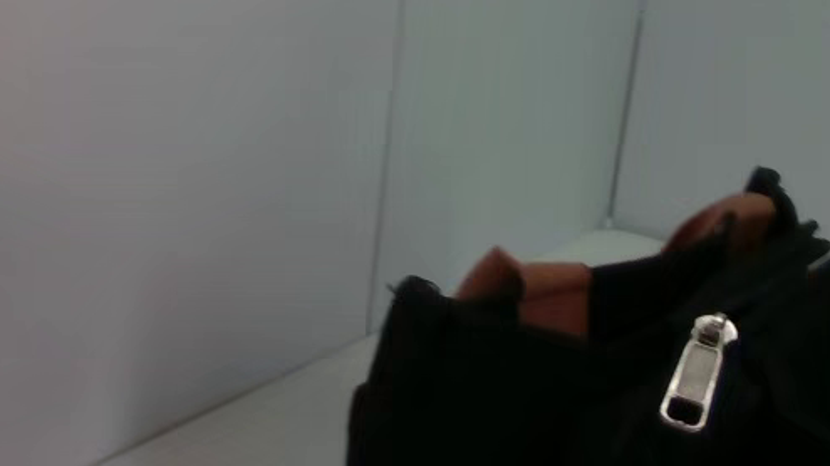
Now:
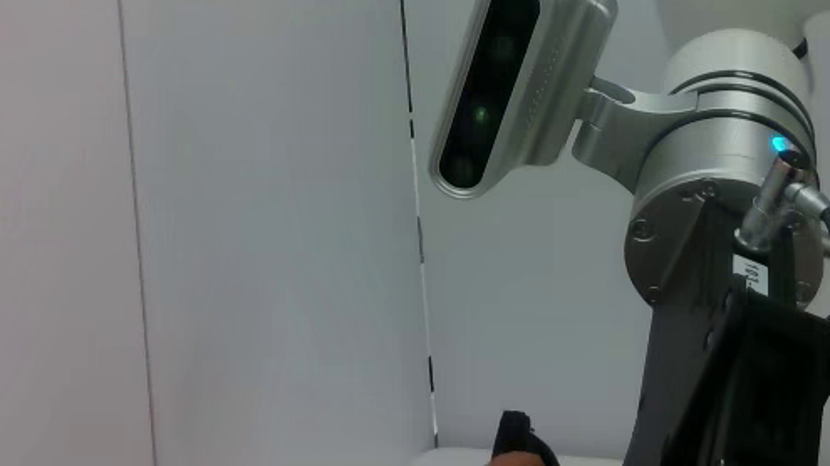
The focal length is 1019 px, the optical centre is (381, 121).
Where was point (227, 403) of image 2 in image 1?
[447, 135]
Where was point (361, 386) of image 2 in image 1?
[556, 155]
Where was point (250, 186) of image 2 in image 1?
out of view
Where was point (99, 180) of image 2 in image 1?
out of view
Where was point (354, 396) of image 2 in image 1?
[549, 162]
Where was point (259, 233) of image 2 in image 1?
out of view
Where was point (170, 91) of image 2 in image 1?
out of view
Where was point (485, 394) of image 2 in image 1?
[666, 191]
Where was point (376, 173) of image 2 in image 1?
out of view
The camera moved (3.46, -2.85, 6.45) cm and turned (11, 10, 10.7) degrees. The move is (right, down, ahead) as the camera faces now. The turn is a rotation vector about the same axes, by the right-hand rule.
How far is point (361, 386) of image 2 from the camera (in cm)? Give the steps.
In image 1: (556, 155)
Lens distortion: small
Corrected for the turn = (556, 155) rotated by (-11, -10, -10.7) degrees = (401, 335)
Parallax in y = 335 - 386 = -51 px
Pixels from centre = 335 - 121 = 214 px
Depth = (focal length * move down - pixels from centre * move ahead) / parallax = (1019 * (-2.85) - 214 * 6.45) / (-51) = (-2904.15 - 1380.3) / (-51) = -4284.45 / (-51) = 84.0 cm
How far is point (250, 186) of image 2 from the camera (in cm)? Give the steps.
In image 1: out of view, so can't triangulate
Depth by eye ≈ 71.4 cm
